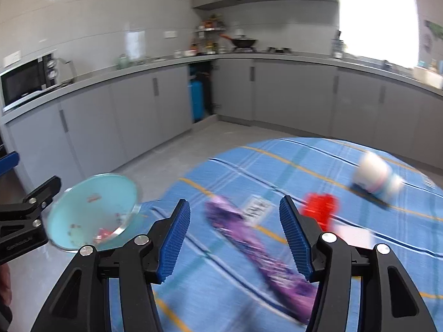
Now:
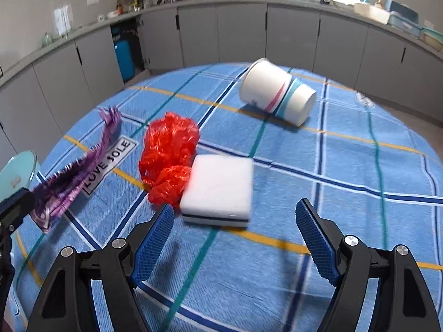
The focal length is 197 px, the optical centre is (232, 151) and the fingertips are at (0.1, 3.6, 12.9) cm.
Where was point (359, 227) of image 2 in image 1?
[423, 276]
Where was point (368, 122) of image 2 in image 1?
[431, 201]
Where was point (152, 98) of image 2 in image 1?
[274, 164]
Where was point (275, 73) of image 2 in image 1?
[379, 164]
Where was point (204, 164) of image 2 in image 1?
[345, 232]
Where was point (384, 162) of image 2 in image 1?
[440, 232]
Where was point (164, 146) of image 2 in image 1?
[321, 218]
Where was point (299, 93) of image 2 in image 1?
[393, 181]
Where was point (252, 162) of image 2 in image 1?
[369, 232]
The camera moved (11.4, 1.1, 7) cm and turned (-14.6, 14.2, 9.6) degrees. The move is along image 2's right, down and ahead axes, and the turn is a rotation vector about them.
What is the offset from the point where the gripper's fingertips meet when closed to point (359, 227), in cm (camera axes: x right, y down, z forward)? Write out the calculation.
Match in image 1: (423, 276)
Lens distortion: too large to triangulate
Depth by eye ≈ 13.9 cm
Right of the camera ≈ 11.3 cm
Down from the camera ≈ 6.8 cm
From the fingertips = (right, down, depth) - fingertips = (11.3, 6.8, 13.9) - (0.1, 3.6, 12.9) = (11.2, 3.2, 1.0) cm
Is that point where the fingertips would close? no
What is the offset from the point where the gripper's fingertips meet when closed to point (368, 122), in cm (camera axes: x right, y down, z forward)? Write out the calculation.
Match in image 1: (431, 201)
Lens distortion: too large to triangulate
Depth by eye ≈ 24.1 cm
Right of the camera ≈ 20.2 cm
Down from the camera ≈ -4.4 cm
From the fingertips = (right, down, depth) - fingertips = (20.2, -4.4, 24.1) - (0.1, 3.6, 12.9) = (20.1, -8.0, 11.2) cm
Is that point where the fingertips would close? no
